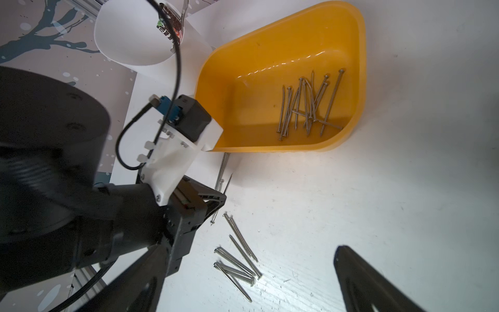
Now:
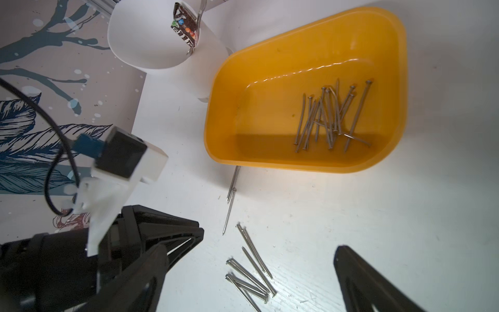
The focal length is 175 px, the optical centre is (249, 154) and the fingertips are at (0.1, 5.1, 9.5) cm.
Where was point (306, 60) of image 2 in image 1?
[284, 53]
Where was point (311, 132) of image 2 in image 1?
[291, 120]
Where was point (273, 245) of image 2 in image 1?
[258, 230]
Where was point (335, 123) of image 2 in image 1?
[310, 112]
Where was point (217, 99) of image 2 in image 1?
[202, 93]
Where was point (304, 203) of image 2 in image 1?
[285, 188]
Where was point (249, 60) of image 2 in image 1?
[232, 55]
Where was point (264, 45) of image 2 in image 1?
[245, 39]
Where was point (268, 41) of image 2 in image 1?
[248, 35]
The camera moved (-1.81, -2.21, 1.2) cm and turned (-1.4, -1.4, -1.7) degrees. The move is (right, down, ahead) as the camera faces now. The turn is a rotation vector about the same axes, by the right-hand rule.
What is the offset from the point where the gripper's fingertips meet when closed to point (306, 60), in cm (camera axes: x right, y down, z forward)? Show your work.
Match in image 1: (284, 53)
Lens distortion: small
With the camera's turn undone = (284, 53) rotated by (1.4, 1.4, 1.7) degrees = (292, 48)
Disparity in x = 292 - 306 = -14 px
Pixels from centre = 292 - 249 = 43 px
Depth = (focal length · move right - pixels from centre · move ahead) / disparity = (175 · (-1.81) - 43 · 1.2) / (-14) = (-316.75 - 51.6) / (-14) = -368.35 / (-14) = 26.3 cm
Right of the camera ≈ 8.6 cm
Down from the camera ≈ -13.1 cm
Offset = (right, down, depth) - fingertips = (8.6, -13.1, 26.3) - (0.1, 5.1, 9.5) = (8.5, -18.2, 16.8) cm
Is that point where the fingertips would close? no
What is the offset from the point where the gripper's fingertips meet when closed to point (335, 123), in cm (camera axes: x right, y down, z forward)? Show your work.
Match in image 1: (310, 112)
Lens distortion: small
With the camera's turn undone = (310, 112) rotated by (1.4, 1.4, 1.7) degrees = (317, 109)
Disparity in x = 317 - 335 = -18 px
Pixels from centre = 317 - 249 = 68 px
Depth = (focal length · move right - pixels from centre · move ahead) / disparity = (175 · (-1.81) - 68 · 1.2) / (-18) = (-316.75 - 81.6) / (-18) = -398.35 / (-18) = 22.1 cm
Right of the camera ≈ 10.9 cm
Down from the camera ≈ -3.6 cm
Offset = (right, down, depth) - fingertips = (10.9, -3.6, 22.1) - (0.1, 5.1, 9.5) = (10.8, -8.7, 12.6) cm
Is that point where the fingertips would close? no
